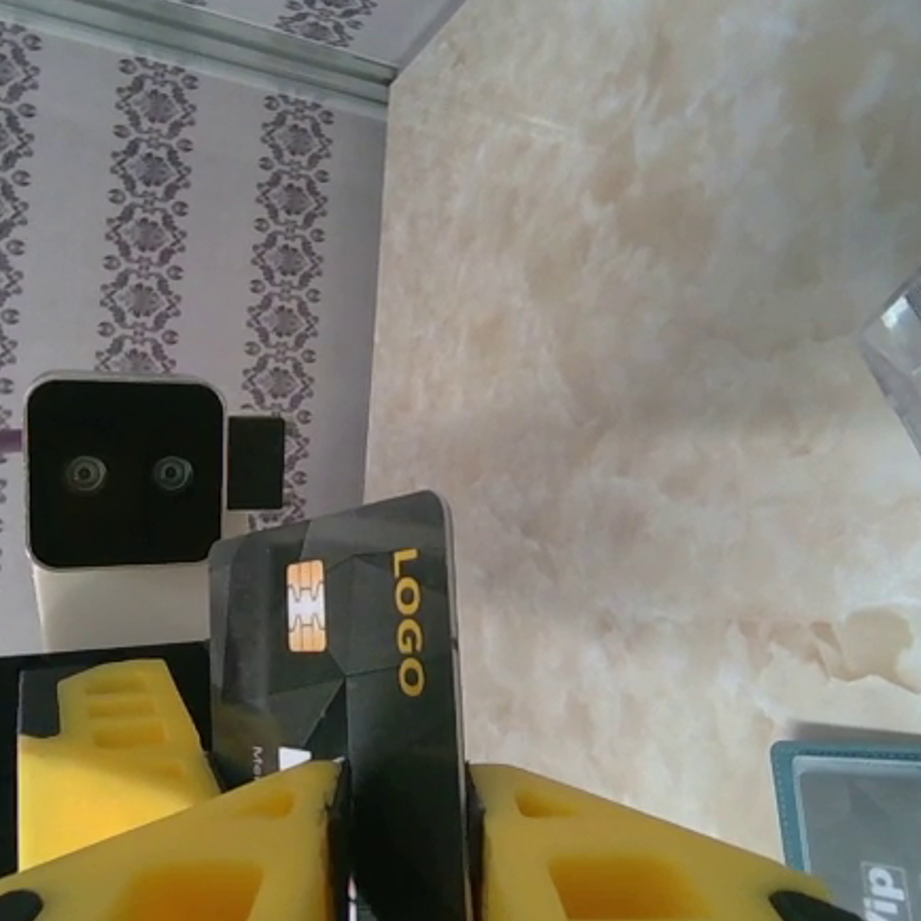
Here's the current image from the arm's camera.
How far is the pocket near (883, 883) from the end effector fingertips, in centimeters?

Looks like 25.2 cm.

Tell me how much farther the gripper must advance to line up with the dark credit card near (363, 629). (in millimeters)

About 10 mm, forward only.

